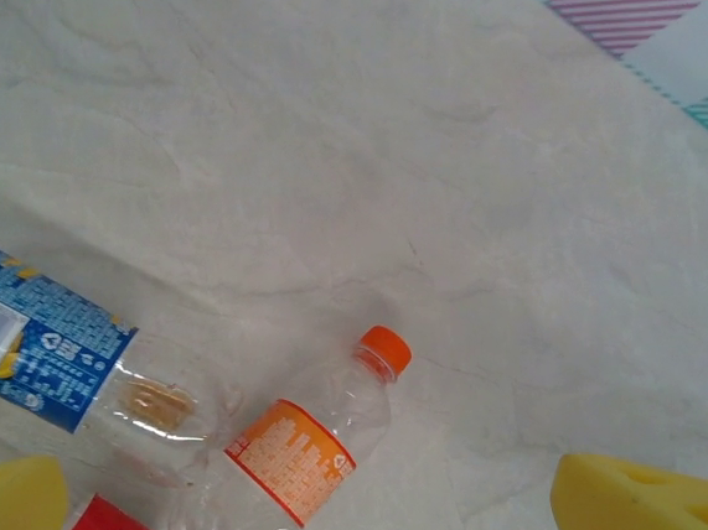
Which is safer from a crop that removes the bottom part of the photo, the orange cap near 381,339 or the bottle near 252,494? the orange cap
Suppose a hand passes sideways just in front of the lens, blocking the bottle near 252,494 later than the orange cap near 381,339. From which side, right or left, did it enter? right
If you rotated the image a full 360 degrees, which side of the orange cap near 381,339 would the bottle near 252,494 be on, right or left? left
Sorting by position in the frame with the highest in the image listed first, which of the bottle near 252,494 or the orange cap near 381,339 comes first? the orange cap
